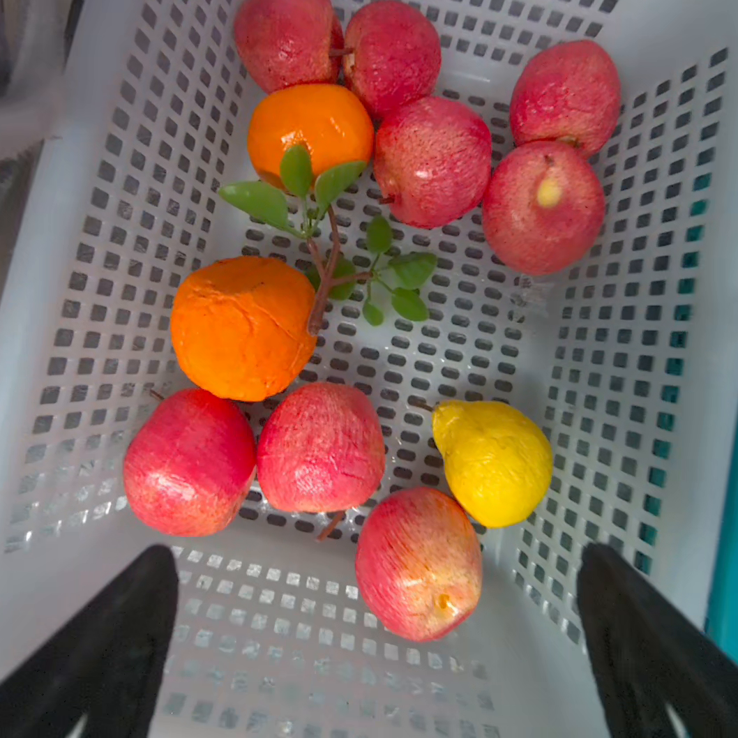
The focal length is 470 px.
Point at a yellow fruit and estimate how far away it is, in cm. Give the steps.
Pixel: (492, 446)
Endpoints: (445, 473), (548, 441)
Size in pixels = √((548 - 445)² + (473 - 441)²) = 108 px
Real size ≈ 5.1 cm
Depth = focal length · real size / size in pixels = 470 · 5.1 / 108 = 22.2 cm
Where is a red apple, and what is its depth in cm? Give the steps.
Pixel: (418, 550)
Endpoints: (355, 564), (481, 564)
Size in pixels = 481 - 355 = 126 px
Real size ≈ 5.6 cm
Depth = focal length · real size / size in pixels = 470 · 5.6 / 126 = 20.9 cm
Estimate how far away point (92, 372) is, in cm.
19.6
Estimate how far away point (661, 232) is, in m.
0.21
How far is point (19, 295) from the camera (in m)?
0.16
